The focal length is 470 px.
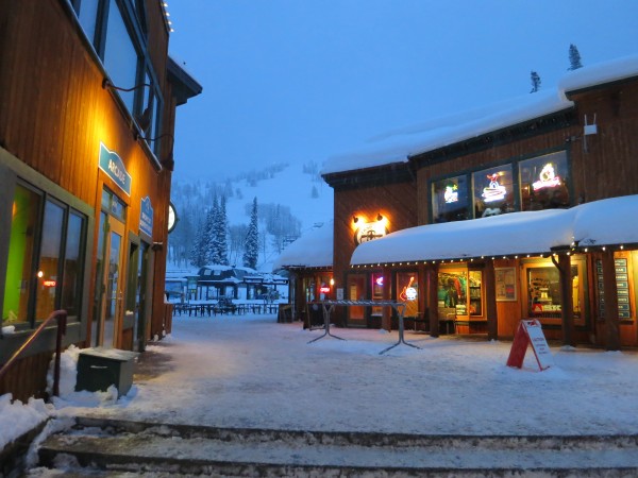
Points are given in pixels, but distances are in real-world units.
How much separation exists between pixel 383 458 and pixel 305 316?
13.6 m

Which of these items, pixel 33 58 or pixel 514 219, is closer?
pixel 33 58

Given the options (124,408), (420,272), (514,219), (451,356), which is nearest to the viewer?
(124,408)

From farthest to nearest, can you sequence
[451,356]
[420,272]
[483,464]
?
[420,272], [451,356], [483,464]

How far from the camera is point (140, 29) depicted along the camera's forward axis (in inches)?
358

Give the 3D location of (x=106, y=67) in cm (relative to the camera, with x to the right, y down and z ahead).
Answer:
(-323, -261, 716)

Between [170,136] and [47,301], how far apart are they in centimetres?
895

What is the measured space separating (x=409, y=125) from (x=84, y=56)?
56.8ft

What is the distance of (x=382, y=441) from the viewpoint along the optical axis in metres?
4.41

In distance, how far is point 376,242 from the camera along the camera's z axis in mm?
15820

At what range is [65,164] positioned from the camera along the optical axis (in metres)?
5.45

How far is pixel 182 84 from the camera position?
14.3m

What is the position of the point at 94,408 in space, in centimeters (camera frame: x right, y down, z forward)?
(-238, 180, 498)

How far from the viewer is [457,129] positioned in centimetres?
1573

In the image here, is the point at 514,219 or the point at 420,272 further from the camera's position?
the point at 420,272

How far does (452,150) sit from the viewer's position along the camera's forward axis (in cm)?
1578

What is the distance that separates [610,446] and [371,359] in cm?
544

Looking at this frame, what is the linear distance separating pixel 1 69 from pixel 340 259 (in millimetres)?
16529

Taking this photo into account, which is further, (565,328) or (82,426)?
(565,328)

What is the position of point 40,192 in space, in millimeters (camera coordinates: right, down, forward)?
(-2834, -472, 4797)

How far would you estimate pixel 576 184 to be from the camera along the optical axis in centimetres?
1252

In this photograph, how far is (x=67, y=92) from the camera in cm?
542

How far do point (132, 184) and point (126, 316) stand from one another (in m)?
2.49
